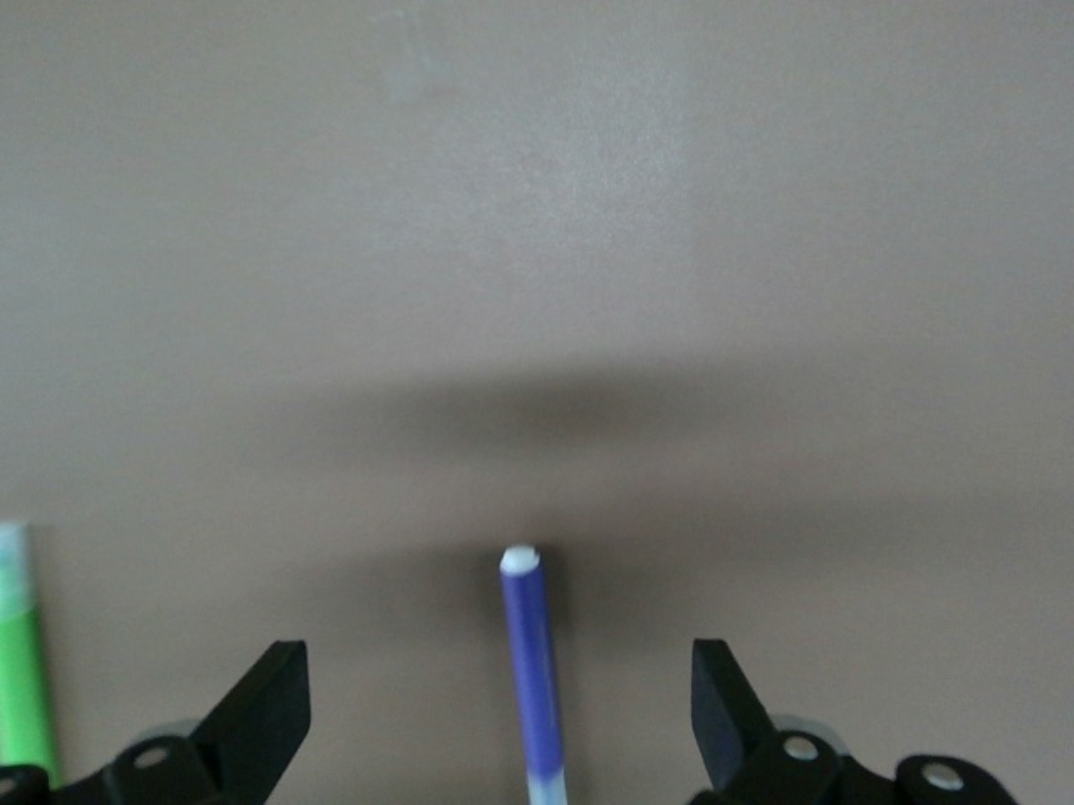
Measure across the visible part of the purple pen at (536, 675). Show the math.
Physical size: about 1.6 cm
Opposite edges: (515, 678), (555, 673)
Apparent size = sqrt((555 - 515)^2 + (678 - 673)^2) = 40 px
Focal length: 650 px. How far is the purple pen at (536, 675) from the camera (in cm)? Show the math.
Distance = focal length * physical size / apparent size = 650 * 1.6 / 40 = 26.0 cm
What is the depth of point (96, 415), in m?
0.244
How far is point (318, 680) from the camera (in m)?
0.265
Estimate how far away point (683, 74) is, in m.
0.213
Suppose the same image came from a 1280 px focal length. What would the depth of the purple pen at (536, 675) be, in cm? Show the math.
Distance = focal length * physical size / apparent size = 1280 * 1.6 / 40 = 51.2 cm
